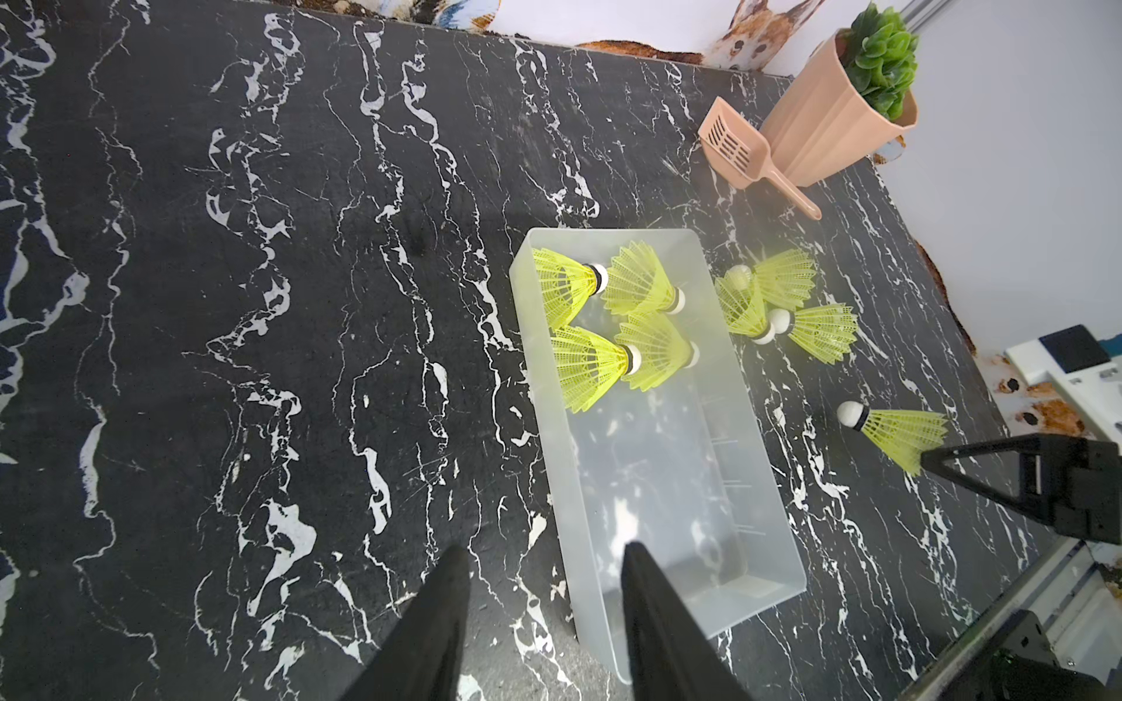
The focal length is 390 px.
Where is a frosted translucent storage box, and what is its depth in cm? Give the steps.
Pixel: (656, 463)
Edge pixels: (546, 466), (750, 402)
Size in pixels = sqrt((750 - 546)^2 + (466 - 402)^2) = 214 px
Actual size: about 18.1 cm
Distance = focal length * actual size / size in pixels = 390 * 18.1 / 214 = 33.0 cm
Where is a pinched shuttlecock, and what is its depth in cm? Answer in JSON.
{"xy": [570, 281], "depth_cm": 30.0}
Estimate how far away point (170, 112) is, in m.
0.288
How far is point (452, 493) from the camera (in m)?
0.280
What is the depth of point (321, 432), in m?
0.262
